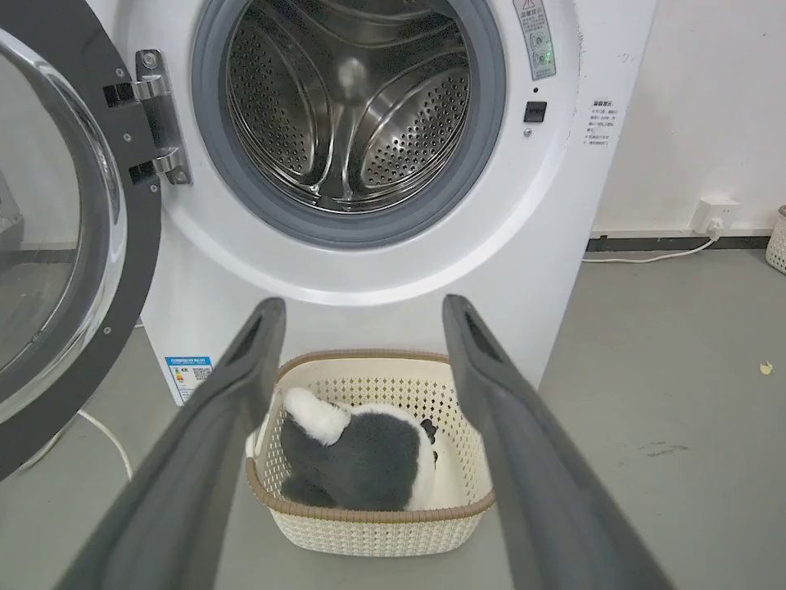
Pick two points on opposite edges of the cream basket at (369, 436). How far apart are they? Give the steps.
Physical span ~ 25.4 cm
Edge pixels: (369, 351), (369, 555)
Span in pixels = 555 - 351 = 204 px
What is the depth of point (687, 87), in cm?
90.5
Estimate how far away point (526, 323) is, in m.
0.579
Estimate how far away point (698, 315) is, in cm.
89.7
